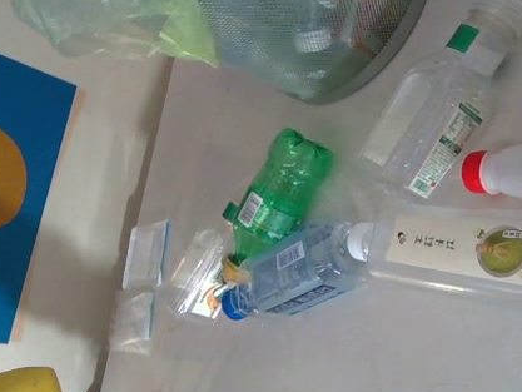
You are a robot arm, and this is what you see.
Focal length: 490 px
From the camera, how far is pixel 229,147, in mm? 650 millimeters from the camera.
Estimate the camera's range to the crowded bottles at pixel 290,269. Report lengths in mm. Somewhere near 402 millimeters.
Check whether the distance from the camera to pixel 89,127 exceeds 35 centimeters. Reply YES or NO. YES
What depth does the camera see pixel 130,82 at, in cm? Its depth is about 89.2 centimeters.
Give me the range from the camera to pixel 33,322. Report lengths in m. Roughly 0.760 meters from the viewpoint.
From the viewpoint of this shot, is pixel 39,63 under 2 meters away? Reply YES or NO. YES
